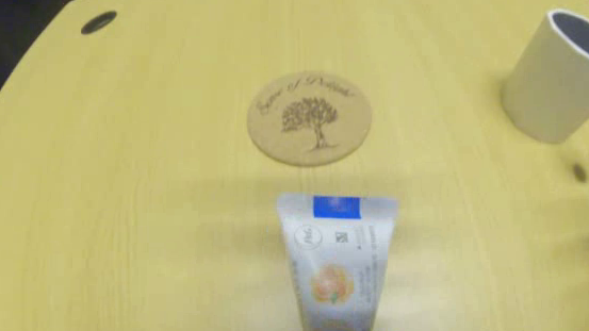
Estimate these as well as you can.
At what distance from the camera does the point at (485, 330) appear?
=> 16.2 cm
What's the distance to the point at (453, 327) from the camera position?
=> 16.6 cm
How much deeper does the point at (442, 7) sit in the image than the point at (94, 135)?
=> 8.3 cm
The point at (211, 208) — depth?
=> 22.0 cm
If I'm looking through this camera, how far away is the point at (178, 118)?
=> 26.4 cm
